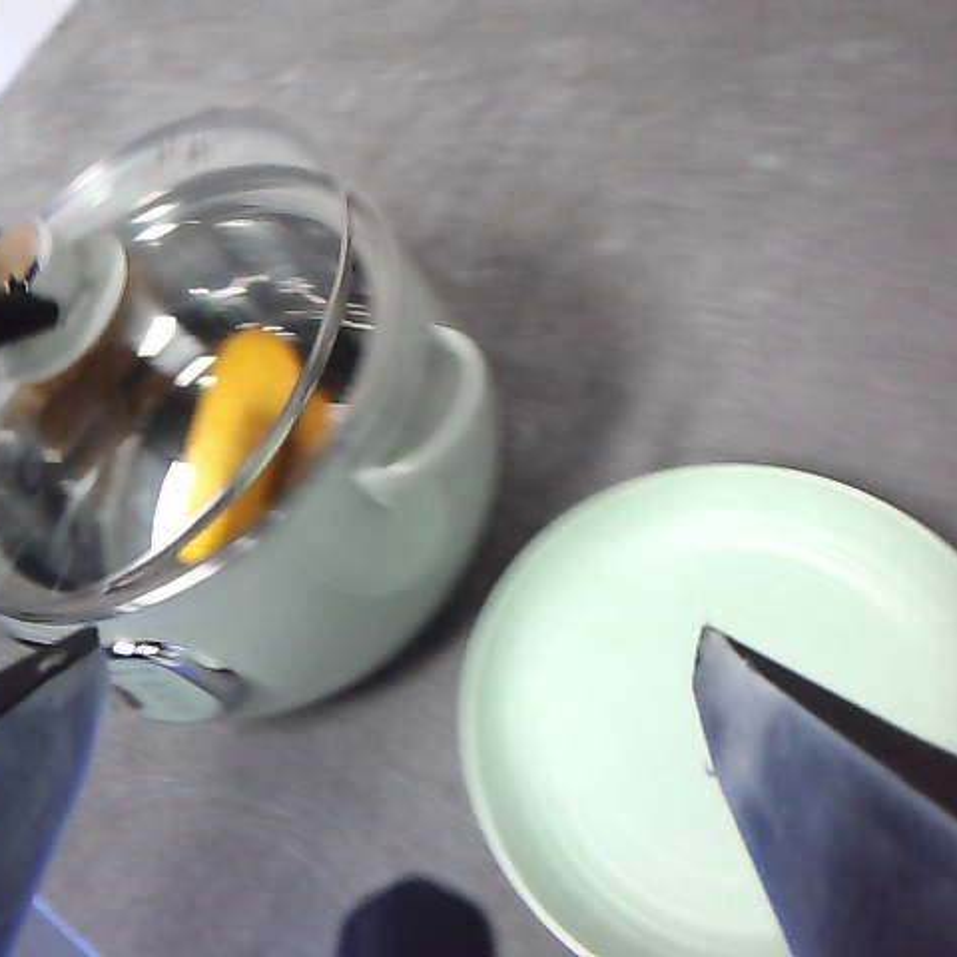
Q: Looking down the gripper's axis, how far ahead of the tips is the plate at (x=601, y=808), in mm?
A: Approximately 166 millimeters
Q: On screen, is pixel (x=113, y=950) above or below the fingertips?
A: Below
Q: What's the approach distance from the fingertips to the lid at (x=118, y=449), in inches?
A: Approximately 12.9 inches
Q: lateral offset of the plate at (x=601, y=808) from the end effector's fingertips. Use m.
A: Right: 0.078 meters
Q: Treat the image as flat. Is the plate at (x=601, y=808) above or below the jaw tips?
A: Below
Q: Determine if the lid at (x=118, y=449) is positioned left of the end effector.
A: Yes
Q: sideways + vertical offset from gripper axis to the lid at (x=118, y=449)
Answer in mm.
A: Left: 148 millimeters and down: 85 millimeters
